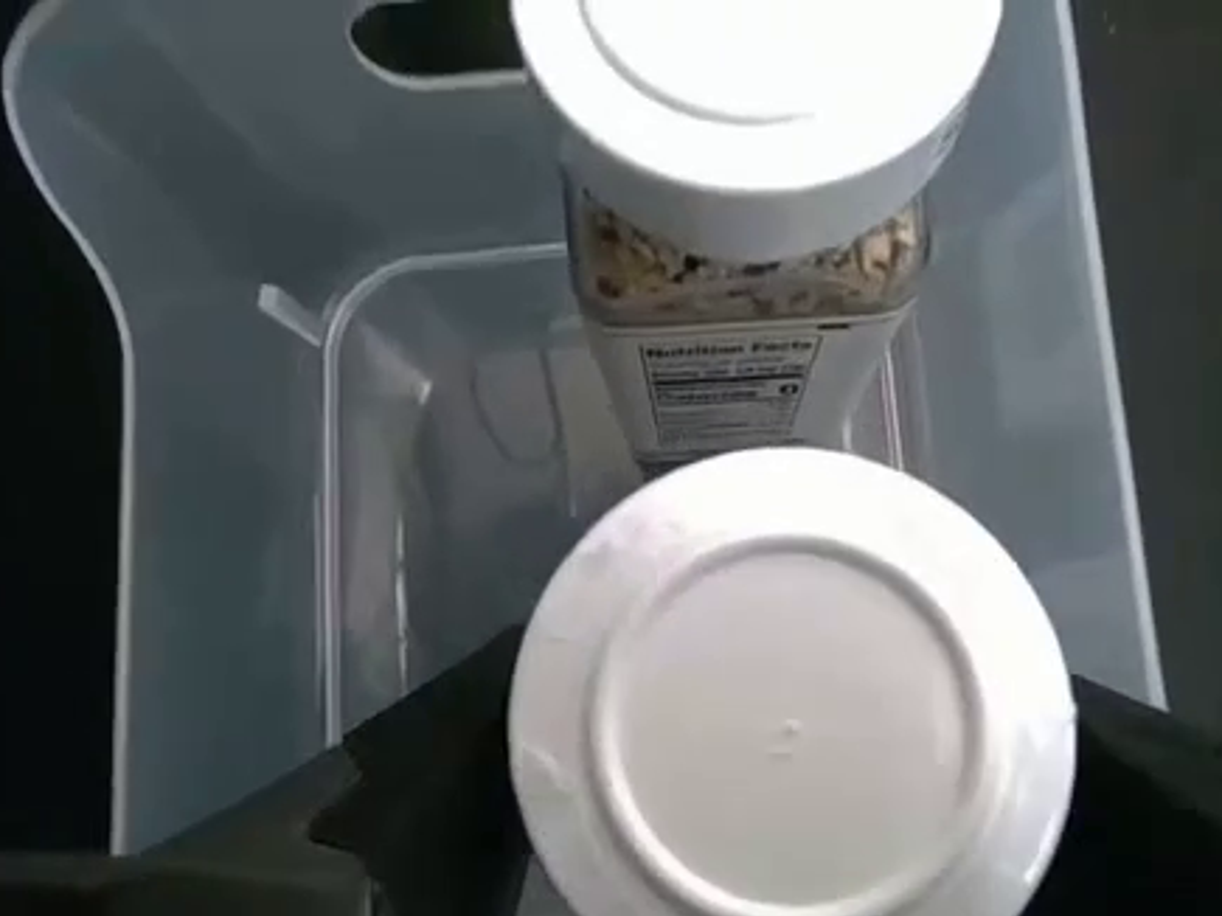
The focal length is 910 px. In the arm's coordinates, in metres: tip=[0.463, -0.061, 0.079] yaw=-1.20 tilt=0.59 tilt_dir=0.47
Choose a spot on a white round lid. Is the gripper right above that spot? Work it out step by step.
White round lid: pixel (790, 715)
Where the gripper would land: (751, 667)
Offset right in the picture ≈ 0.002 m
Offset up in the picture ≈ -0.006 m
Picture right, in the arm's axes = (cos(yaw), sin(yaw)) = (cos(-1.20), sin(-1.20)) = (0.362, -0.932)
Picture up, in the arm's axes = (-sin(yaw), cos(yaw)) = (0.932, 0.362)
Move = offset right × picture right + offset up × picture up = 0.002 × (0.362, -0.932) + (-0.006) × (0.932, 0.362) = (-0.005, -0.004) m
New position = tip + move = (0.463, -0.061) + (-0.005, -0.004) = (0.458, -0.065) m
Distance to move = √((-0.005)² + (-0.004)²) = 0.006 m
Lined up (within 0.02 m)? 0.006 < 0.02, so yes
